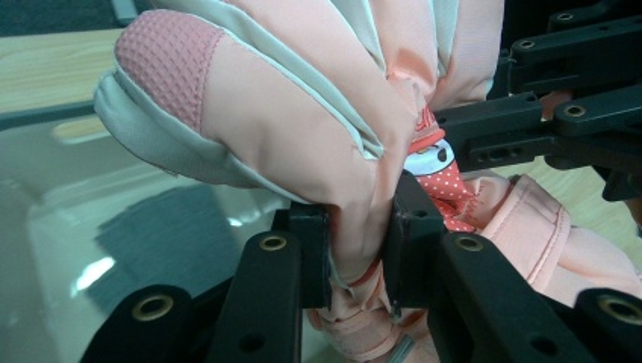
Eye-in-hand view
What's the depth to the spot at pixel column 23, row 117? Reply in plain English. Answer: About 8.5 in from the camera.
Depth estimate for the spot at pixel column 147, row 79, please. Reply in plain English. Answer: 2.6 in, roughly.
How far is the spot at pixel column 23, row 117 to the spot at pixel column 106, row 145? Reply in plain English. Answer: Around 2.4 in, point to point.
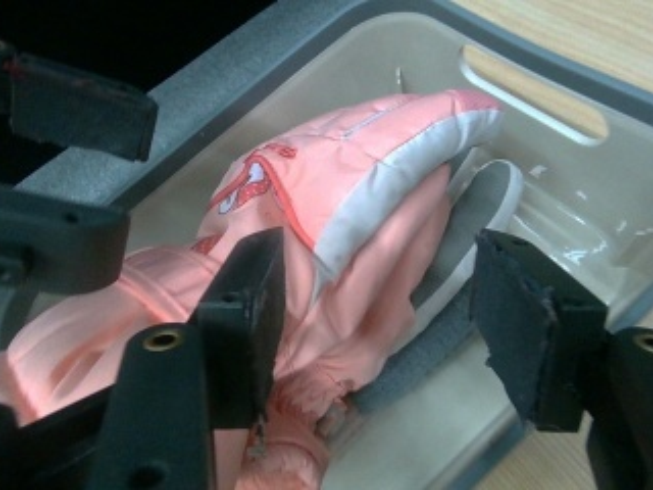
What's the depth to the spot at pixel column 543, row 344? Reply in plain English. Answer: About 2.8 in from the camera.
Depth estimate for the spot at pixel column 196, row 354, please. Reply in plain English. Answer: 2.5 in, roughly.
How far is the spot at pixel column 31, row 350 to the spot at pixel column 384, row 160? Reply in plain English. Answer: Around 4.6 in, point to point.
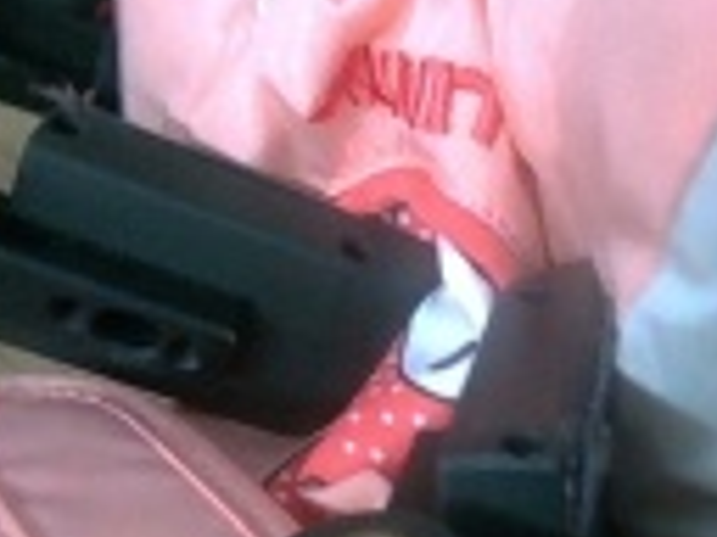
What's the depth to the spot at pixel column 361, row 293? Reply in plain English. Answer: About 3.8 in from the camera.
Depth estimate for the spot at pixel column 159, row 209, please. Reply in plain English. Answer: 4.1 in, roughly.
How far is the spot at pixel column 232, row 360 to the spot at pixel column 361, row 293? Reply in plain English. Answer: Around 0.5 in, point to point.
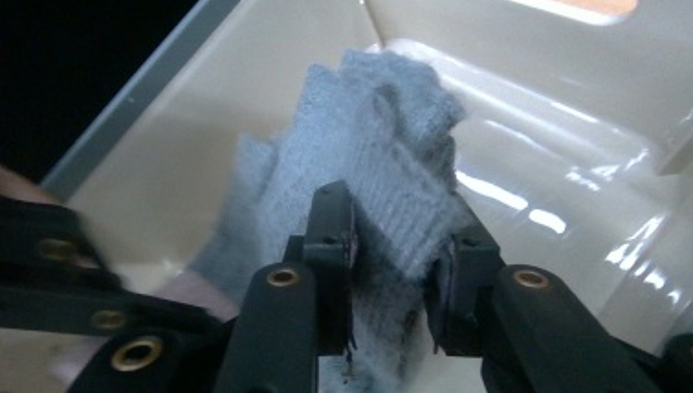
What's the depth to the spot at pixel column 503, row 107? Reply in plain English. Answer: About 7.6 in from the camera.
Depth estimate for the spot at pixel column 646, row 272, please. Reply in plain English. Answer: 5.9 in, roughly.
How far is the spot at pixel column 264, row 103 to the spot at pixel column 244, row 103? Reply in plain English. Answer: Around 0.5 in, point to point.
